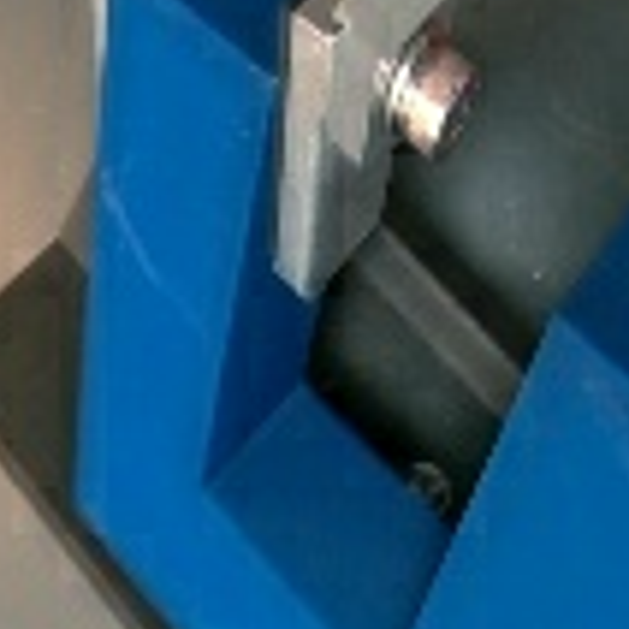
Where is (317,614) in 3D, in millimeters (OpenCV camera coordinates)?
(0, 37, 154)

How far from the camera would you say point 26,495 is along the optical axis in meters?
0.199

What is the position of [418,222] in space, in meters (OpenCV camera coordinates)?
(0.022, -0.015, 0.210)

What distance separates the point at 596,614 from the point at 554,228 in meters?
0.097

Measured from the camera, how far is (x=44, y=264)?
0.729ft

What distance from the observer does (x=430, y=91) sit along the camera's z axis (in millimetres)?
111

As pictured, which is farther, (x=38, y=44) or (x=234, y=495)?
(x=38, y=44)

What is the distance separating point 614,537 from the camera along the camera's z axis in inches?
4.38

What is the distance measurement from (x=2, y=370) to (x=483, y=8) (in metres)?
0.122

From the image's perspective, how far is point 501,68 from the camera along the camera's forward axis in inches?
8.03

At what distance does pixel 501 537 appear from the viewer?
12.2cm

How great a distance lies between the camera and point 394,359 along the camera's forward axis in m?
0.205

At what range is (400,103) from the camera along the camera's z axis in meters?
0.111

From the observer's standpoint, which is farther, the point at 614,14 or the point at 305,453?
the point at 614,14

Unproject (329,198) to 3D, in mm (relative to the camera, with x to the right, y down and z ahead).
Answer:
(2, -11, 125)

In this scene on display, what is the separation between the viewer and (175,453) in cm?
16.1

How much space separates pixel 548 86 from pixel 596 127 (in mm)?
12

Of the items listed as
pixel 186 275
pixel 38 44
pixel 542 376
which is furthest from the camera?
pixel 38 44

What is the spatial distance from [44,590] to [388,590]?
4.86 inches

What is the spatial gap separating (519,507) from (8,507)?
0.166 m

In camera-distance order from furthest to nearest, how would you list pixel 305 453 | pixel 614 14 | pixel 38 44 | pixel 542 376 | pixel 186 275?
1. pixel 38 44
2. pixel 614 14
3. pixel 305 453
4. pixel 186 275
5. pixel 542 376

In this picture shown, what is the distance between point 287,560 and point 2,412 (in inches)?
3.17

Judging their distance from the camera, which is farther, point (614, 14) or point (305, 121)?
point (614, 14)
